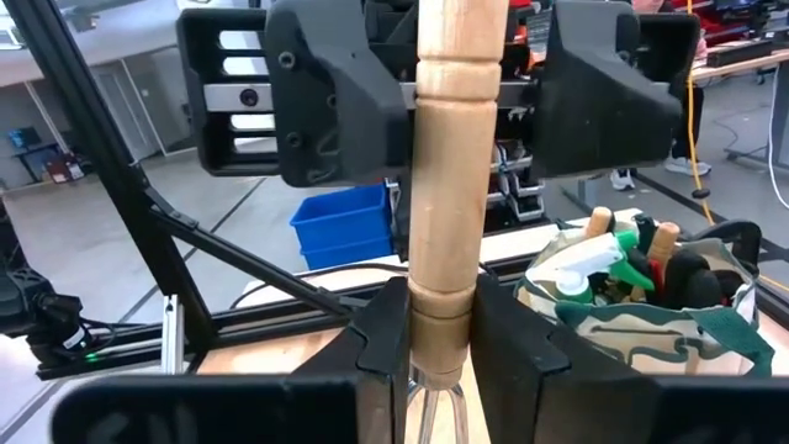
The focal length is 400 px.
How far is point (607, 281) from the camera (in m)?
0.353
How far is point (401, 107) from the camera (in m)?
0.071
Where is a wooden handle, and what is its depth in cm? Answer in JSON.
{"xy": [461, 24], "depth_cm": 7.4}
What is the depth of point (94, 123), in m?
0.468
